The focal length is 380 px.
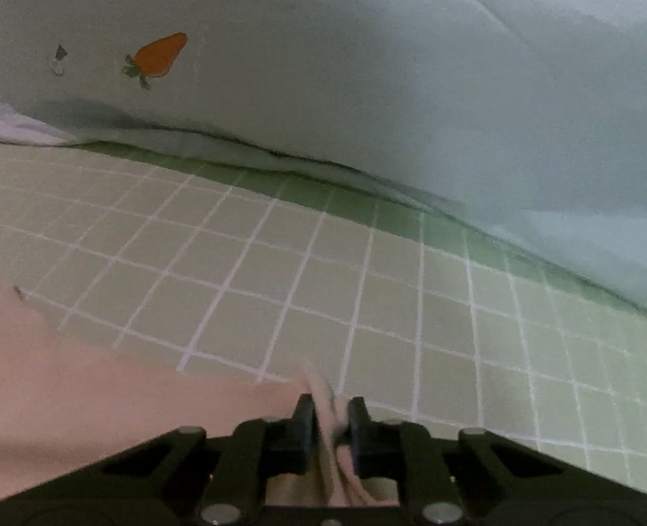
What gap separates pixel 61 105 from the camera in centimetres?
28.3

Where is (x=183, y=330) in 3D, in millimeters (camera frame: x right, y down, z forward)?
(-74, 34, 188)

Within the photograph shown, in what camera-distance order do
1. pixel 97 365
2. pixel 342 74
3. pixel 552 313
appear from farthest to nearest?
pixel 552 313
pixel 342 74
pixel 97 365

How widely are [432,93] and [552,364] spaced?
188mm

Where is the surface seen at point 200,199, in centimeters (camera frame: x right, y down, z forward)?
(-9.2, -4.9, 27.5)

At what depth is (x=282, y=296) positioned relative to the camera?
0.218 meters

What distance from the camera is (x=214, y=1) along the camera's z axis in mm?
187

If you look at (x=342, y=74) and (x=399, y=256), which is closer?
(x=342, y=74)

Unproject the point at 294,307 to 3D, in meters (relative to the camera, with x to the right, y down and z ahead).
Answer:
(-0.016, 0.025, 0.212)

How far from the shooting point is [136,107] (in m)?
0.269

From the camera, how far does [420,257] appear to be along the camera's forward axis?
26.6cm

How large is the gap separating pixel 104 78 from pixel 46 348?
0.215 metres

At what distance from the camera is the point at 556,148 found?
0.689ft

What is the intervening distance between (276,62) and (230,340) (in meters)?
0.169

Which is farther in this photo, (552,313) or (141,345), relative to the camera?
(552,313)

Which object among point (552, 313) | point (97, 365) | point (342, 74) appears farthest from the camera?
point (552, 313)

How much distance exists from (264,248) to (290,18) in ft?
0.480

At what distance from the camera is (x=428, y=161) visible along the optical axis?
0.825 ft

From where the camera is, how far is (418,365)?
196 millimetres

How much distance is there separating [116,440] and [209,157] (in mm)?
233

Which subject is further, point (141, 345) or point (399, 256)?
point (399, 256)

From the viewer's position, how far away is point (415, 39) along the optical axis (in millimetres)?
185

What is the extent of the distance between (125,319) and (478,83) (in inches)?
9.42
